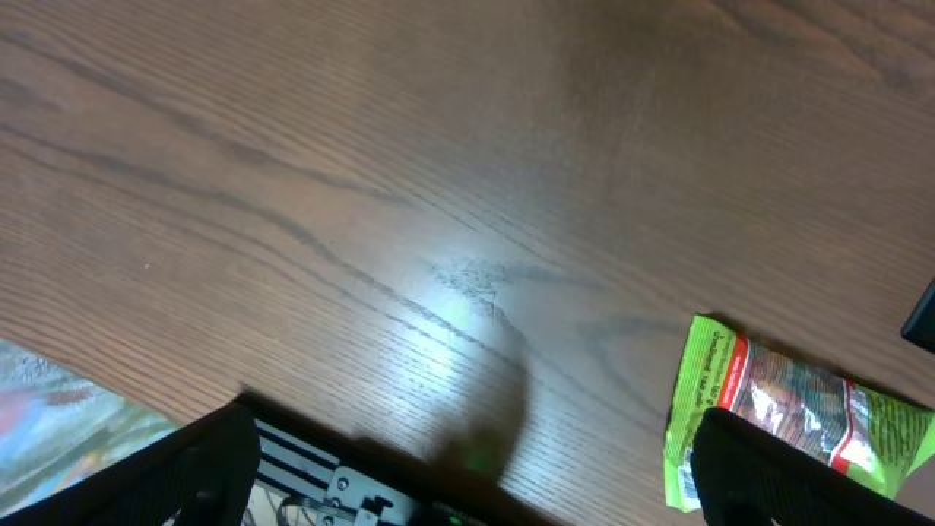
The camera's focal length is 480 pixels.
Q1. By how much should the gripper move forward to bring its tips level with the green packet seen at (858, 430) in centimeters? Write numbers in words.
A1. Fourteen centimetres

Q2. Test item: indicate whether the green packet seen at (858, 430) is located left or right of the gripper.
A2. Right

